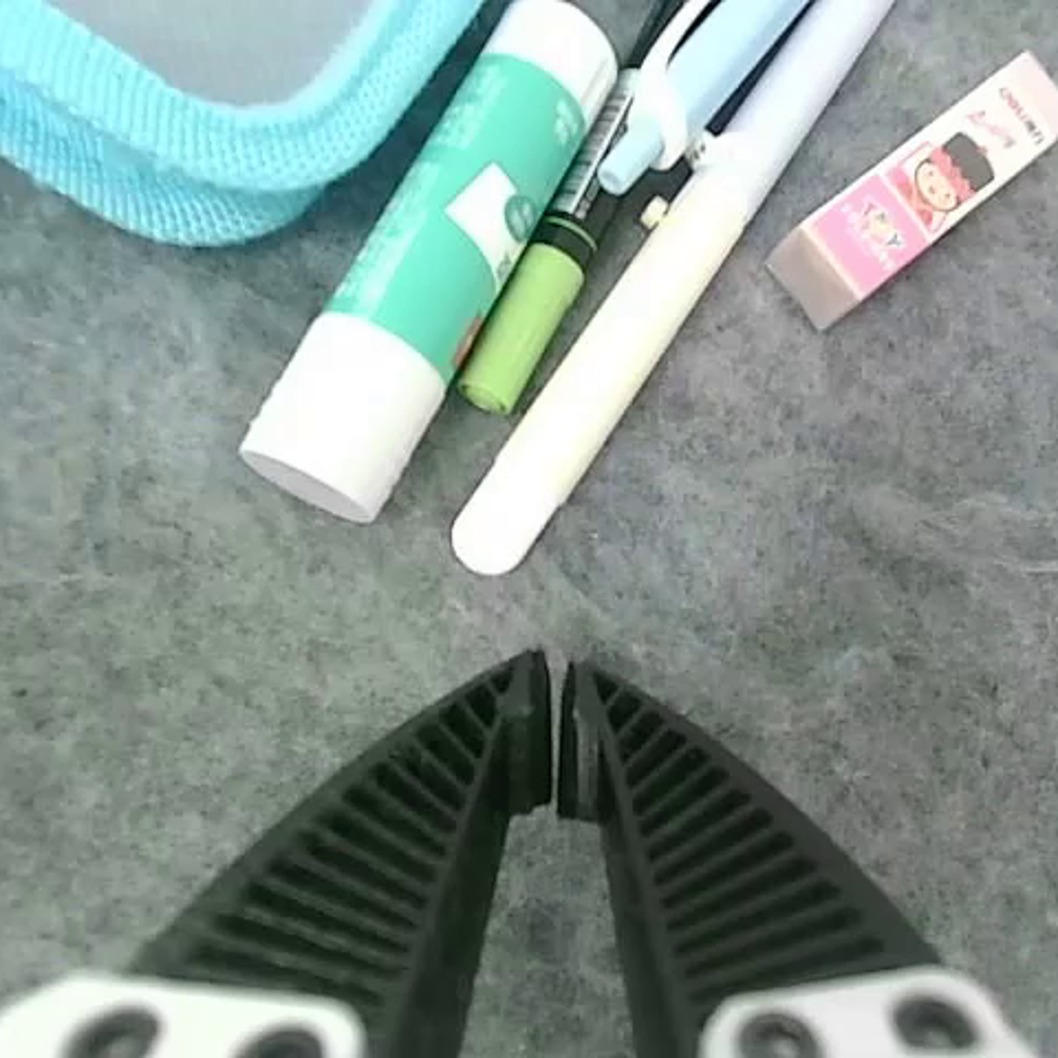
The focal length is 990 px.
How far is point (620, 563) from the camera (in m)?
0.156
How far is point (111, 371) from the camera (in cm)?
14.1
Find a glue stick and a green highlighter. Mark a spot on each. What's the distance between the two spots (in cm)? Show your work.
Glue stick: pixel (441, 265), depth ≈ 13.7 cm
Green highlighter: pixel (538, 309), depth ≈ 15.1 cm
Gap in the image plane ≈ 1.2 cm
Depth gap = 15.1 − 13.7 = 1.4 cm
Total distance = √(gap in the image plane² + depth gap²) = √(1.2² + 1.4²) = 1.8 cm
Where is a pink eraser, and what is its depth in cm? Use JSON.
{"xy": [924, 186], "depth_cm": 16.5}
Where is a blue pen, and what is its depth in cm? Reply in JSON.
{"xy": [682, 100], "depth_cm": 15.7}
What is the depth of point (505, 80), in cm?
14.4
